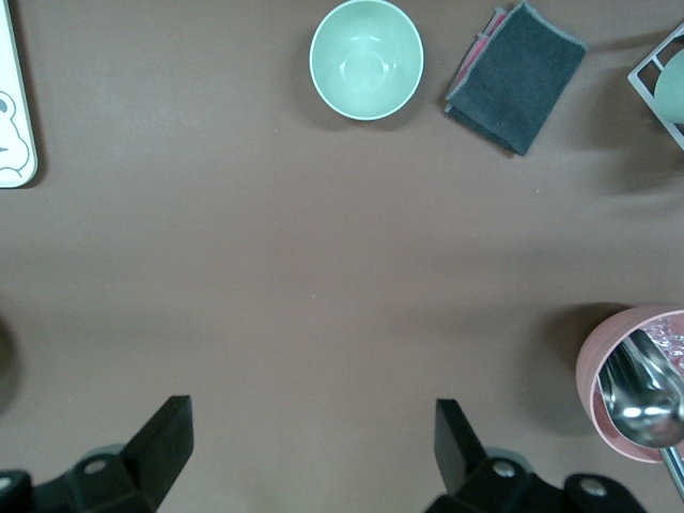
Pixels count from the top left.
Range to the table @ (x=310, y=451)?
about 58.1 cm

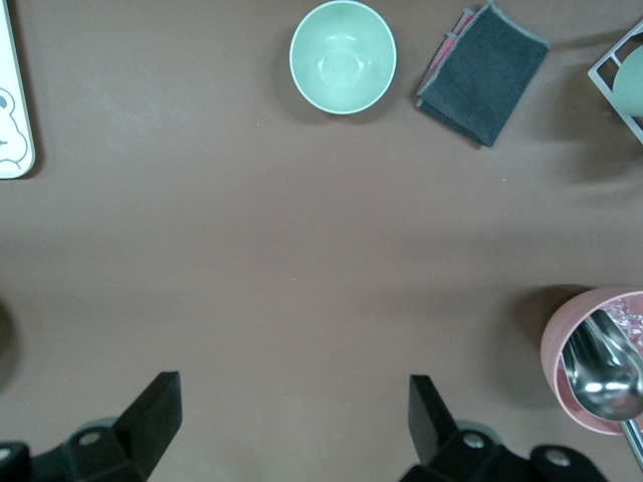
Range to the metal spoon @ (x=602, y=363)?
about 51.1 cm

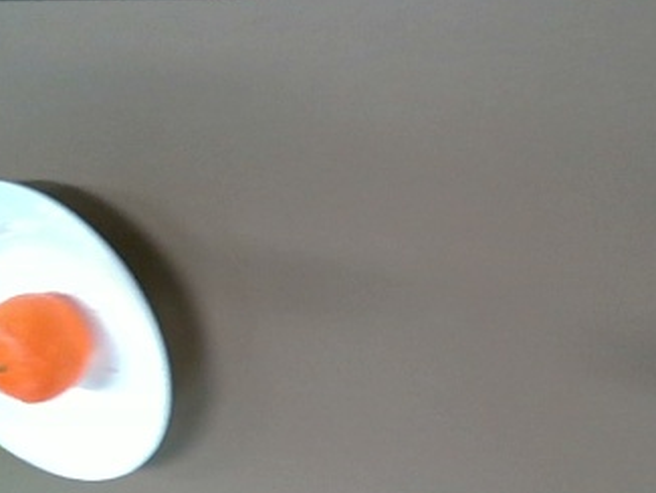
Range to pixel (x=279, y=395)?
about 48.7 cm

